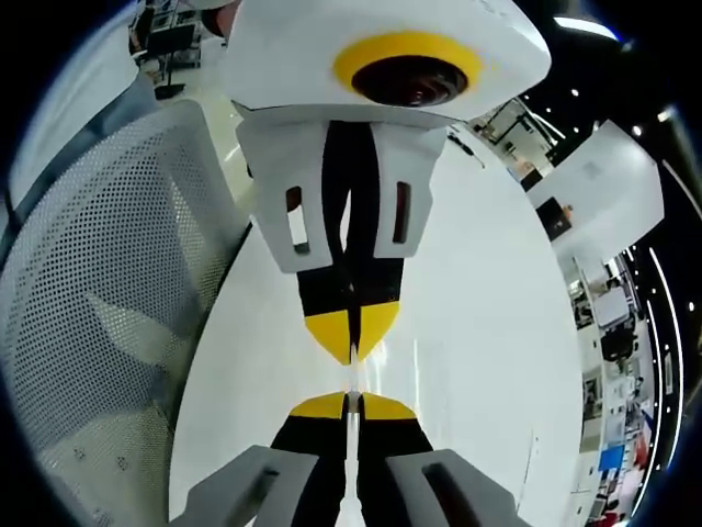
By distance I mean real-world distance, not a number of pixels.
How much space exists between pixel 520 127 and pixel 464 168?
510.9 cm

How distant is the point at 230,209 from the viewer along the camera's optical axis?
0.219 meters

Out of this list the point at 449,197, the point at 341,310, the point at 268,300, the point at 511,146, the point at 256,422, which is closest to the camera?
the point at 341,310

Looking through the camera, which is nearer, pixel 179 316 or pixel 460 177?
pixel 179 316

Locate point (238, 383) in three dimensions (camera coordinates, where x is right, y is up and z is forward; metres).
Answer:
(-0.099, -0.091, 0.169)

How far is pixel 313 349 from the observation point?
0.696 feet

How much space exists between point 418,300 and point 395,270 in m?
0.205

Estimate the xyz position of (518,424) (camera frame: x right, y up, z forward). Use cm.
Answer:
(30.1, -26.4, 27.7)

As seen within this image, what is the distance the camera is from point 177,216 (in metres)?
0.147

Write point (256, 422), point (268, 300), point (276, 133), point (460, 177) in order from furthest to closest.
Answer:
point (460, 177)
point (268, 300)
point (256, 422)
point (276, 133)

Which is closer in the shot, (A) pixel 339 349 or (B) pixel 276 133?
(B) pixel 276 133

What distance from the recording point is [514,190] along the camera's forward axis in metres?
0.952

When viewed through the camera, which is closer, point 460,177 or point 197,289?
point 197,289

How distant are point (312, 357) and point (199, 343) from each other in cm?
10.8

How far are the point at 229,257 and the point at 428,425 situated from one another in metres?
0.295

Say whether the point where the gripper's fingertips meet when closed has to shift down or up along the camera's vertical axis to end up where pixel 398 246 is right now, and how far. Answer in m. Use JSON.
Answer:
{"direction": "up", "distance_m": 0.069}

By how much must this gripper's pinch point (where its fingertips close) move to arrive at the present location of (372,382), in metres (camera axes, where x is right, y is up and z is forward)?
(0.009, -0.051, 0.093)

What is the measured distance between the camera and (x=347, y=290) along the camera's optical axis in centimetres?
10.3

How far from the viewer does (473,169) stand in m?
0.702

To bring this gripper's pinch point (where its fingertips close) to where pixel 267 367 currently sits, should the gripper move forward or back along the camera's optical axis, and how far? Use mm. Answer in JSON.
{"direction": "forward", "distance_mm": 59}

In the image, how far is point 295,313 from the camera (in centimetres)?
22.0

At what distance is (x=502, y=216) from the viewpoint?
2.011 feet

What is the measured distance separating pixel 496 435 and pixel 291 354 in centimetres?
33.6

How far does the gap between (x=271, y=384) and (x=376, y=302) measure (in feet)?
0.450

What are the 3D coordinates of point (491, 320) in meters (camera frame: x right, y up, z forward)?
(0.244, -0.072, 0.349)

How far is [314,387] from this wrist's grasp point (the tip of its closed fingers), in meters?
0.094

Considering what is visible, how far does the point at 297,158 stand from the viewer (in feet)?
0.225
